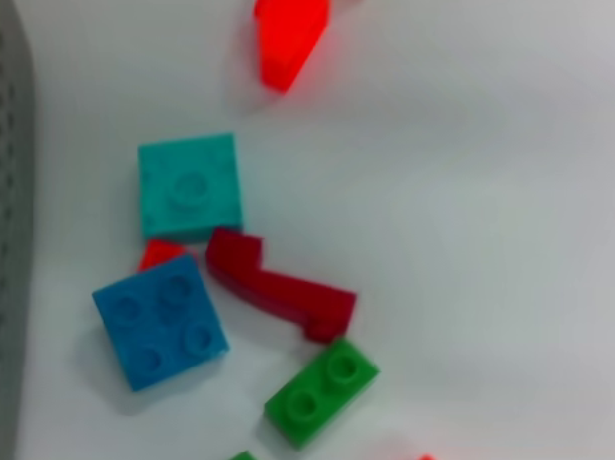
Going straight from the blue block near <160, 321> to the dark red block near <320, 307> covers 0.046 m.
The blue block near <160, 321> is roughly 0.030 m across.
